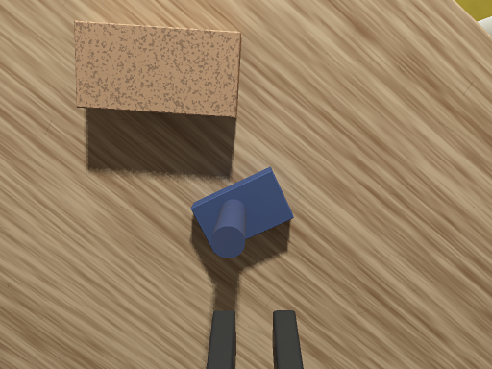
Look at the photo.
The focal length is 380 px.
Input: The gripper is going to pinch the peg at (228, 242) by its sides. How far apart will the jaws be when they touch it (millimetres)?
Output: 19
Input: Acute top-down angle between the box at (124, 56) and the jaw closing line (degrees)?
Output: 5
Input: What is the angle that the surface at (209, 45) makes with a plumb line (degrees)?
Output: 90
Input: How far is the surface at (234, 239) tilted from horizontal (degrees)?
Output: 0
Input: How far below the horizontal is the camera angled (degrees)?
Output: 78
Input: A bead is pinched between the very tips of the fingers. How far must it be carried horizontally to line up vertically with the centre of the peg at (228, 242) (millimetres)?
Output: 15
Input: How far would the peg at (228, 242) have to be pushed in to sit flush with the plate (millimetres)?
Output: 61
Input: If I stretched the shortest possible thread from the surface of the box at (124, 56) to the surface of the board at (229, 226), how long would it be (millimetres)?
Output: 44
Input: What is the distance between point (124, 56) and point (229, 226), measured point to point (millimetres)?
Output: 131
